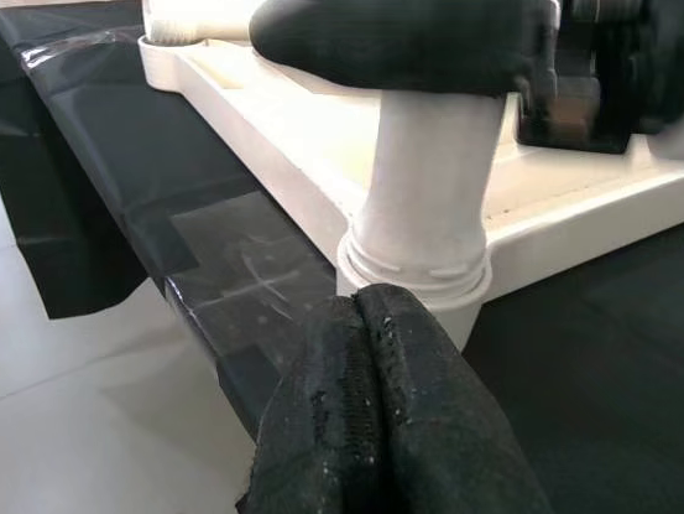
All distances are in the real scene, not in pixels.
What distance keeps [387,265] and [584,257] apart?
0.12 meters

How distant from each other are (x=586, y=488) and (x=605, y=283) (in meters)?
0.11

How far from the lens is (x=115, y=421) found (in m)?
0.81

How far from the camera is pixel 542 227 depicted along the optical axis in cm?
20.5

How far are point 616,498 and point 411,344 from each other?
0.12 metres

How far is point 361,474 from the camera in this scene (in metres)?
0.06

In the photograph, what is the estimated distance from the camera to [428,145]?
0.453ft

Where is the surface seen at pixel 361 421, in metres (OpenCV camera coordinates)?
(0.002, 0.020, 0.061)

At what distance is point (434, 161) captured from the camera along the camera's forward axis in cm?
14.1

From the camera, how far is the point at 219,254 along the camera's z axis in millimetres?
242

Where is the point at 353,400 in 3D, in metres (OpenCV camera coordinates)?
(0.001, 0.018, 0.063)

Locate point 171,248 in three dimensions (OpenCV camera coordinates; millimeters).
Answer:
(-83, -4, 243)

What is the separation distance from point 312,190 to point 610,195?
0.13 m

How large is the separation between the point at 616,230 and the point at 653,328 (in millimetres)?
47

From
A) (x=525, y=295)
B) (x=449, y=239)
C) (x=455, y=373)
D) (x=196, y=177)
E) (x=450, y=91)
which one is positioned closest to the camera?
(x=455, y=373)

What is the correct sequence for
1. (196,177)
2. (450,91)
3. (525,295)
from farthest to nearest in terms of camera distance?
(196,177), (525,295), (450,91)

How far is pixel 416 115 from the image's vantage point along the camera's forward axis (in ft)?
0.44

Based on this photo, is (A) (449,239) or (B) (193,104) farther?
(B) (193,104)

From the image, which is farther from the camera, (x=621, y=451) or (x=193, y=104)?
(x=193, y=104)

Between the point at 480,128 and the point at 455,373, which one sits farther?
the point at 480,128

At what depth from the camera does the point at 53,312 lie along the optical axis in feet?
2.41

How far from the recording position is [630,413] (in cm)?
17.7
